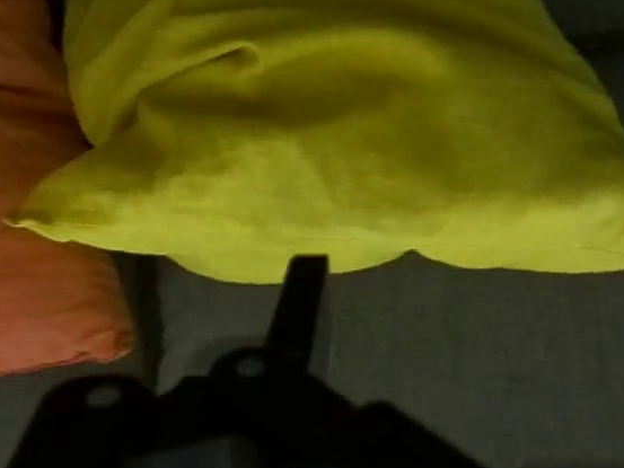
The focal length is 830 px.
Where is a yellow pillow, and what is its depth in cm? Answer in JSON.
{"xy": [342, 103], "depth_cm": 52.4}
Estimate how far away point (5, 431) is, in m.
0.672
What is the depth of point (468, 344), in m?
0.636
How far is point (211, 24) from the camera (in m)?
0.532
